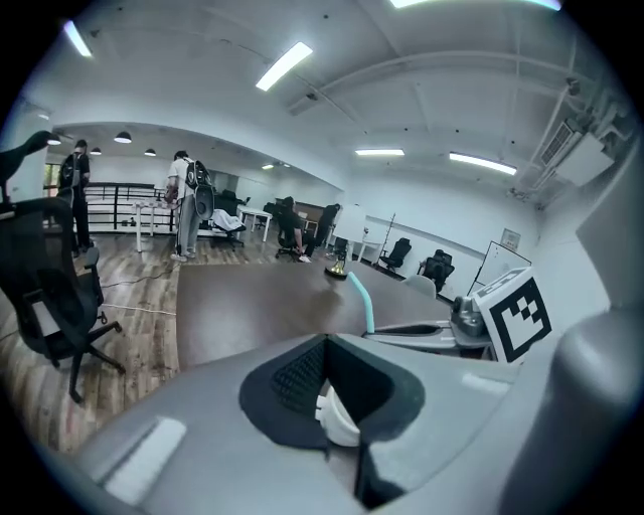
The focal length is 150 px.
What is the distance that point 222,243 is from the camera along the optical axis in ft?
8.671

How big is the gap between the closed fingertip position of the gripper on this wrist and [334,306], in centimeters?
41.8

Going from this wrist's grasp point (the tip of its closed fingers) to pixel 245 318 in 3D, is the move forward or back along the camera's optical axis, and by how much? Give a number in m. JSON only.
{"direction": "forward", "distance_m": 0.228}

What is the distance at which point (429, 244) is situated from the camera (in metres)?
3.315

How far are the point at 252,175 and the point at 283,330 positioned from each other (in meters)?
5.853

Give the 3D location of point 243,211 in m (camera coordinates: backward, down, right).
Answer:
(-2.767, -0.964, -1.609)

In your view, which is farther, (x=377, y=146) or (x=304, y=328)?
(x=377, y=146)

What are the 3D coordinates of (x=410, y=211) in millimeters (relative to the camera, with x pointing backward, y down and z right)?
(-3523, -1242, 2229)

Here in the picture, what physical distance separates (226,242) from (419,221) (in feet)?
14.503

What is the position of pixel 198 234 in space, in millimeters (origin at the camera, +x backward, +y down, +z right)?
(-2518, -498, -2484)

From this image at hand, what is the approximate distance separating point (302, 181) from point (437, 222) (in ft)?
15.698

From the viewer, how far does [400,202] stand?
3648 millimetres

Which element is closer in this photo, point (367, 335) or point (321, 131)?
point (367, 335)

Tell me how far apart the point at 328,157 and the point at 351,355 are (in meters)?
4.769

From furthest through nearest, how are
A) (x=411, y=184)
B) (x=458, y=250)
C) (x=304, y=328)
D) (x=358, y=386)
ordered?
(x=411, y=184) → (x=458, y=250) → (x=304, y=328) → (x=358, y=386)

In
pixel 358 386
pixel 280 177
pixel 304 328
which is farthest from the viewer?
pixel 280 177

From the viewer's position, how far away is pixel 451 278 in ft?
9.841

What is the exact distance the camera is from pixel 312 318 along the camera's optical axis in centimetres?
41.8

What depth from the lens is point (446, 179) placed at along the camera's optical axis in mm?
2851

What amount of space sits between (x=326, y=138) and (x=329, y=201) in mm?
2059

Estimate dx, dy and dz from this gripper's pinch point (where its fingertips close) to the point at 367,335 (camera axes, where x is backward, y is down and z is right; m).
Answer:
(-0.055, 0.036, 0.044)

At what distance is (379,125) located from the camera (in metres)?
2.425

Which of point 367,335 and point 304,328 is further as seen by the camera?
point 304,328

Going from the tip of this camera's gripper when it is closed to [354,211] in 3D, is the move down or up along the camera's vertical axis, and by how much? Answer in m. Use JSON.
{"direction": "up", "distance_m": 0.285}

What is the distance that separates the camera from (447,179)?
2835mm

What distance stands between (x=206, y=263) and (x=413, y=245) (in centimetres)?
431.8

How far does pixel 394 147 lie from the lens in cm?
293.0
